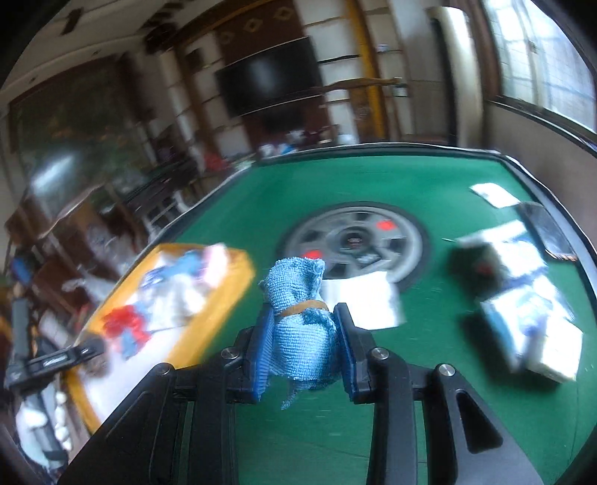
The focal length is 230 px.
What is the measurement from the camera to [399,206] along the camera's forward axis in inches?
15.09

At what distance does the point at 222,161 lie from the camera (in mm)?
2663

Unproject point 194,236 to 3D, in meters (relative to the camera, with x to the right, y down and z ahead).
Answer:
(-0.236, -0.033, 0.476)

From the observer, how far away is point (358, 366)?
70 millimetres

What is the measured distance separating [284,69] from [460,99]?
1670 millimetres

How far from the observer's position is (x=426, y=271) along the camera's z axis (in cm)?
26.1

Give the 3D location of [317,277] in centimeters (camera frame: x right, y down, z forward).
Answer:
(0.9, 1.4, 12.4)

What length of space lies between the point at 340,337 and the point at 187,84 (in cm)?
334.9

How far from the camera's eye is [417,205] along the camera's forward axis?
0.372 meters

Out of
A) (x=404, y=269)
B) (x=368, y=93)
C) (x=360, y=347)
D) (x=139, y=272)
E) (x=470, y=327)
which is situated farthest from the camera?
(x=368, y=93)

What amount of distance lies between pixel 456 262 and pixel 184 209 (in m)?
2.298

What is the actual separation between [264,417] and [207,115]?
3180mm

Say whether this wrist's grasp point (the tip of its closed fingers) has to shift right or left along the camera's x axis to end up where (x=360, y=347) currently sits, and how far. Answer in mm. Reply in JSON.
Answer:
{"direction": "right", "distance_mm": 22}

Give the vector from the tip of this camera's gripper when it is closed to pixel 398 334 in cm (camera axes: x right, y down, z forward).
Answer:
(9.9, 4.9, 8.1)

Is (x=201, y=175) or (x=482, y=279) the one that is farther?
(x=201, y=175)

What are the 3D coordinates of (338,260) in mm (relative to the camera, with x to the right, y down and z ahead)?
(52, 13, 314)

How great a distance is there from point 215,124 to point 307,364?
3.136 meters

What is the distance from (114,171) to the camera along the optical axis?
2097 millimetres

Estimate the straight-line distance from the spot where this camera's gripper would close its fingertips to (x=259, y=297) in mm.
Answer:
179

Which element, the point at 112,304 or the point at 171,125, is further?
the point at 171,125

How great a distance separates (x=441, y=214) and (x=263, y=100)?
7.987 ft

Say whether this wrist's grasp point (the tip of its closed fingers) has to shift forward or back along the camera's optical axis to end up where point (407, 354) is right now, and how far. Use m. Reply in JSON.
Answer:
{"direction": "forward", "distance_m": 0.061}

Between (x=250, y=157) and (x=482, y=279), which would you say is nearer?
(x=482, y=279)

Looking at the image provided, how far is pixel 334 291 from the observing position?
0.274 m

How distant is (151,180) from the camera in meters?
1.523

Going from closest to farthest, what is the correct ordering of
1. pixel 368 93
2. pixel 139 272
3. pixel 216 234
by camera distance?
pixel 139 272
pixel 216 234
pixel 368 93

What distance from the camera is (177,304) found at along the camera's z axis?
10.58 inches
